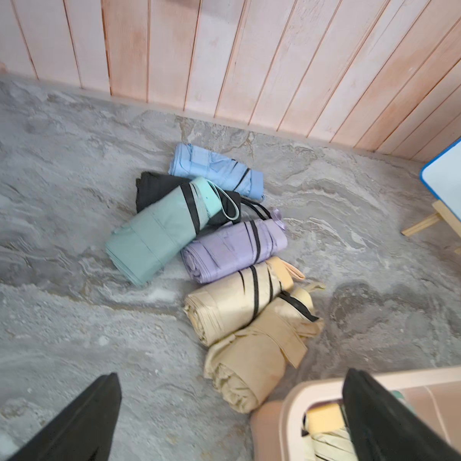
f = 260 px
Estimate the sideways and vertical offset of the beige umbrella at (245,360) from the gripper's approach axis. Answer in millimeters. right 14, then down 152
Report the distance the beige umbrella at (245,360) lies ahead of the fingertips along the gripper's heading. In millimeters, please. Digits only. 131
